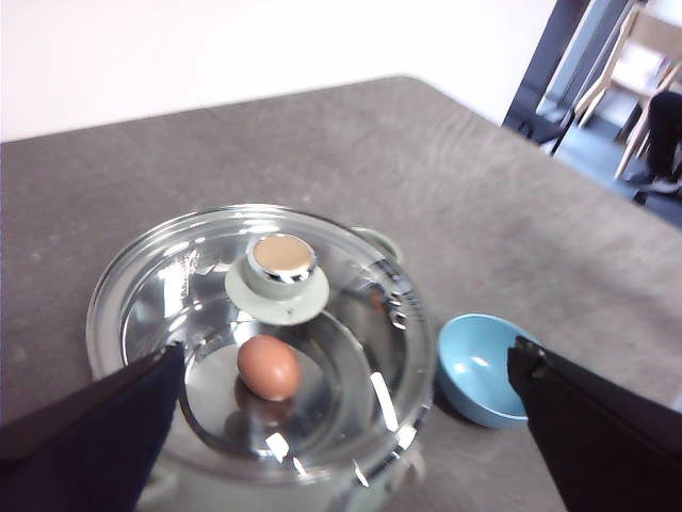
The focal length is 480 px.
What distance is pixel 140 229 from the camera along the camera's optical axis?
0.582 metres

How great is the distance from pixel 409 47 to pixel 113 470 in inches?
44.83

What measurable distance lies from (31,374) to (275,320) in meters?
0.264

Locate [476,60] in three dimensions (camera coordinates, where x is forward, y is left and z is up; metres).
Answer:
(1.329, -0.350, 0.537)

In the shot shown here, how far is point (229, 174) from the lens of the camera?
2.296ft

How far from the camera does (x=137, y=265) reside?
0.365 meters

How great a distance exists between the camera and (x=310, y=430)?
0.404m

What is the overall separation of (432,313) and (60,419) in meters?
0.512

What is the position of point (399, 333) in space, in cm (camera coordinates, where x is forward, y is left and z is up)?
(38.7, -4.0, -6.1)

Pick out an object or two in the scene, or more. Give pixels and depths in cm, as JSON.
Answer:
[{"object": "lid", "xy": [280, 278], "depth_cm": 31.6}, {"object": "egg", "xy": [269, 365], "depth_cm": 38.7}]

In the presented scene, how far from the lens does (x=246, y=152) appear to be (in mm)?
753

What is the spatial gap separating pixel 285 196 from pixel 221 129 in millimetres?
197

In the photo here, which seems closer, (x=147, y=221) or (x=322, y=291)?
(x=322, y=291)

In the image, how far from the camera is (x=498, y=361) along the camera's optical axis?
0.509m

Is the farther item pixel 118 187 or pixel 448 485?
pixel 118 187

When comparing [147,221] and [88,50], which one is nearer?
[147,221]

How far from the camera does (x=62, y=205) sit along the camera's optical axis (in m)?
0.590

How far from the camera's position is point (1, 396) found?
409 mm
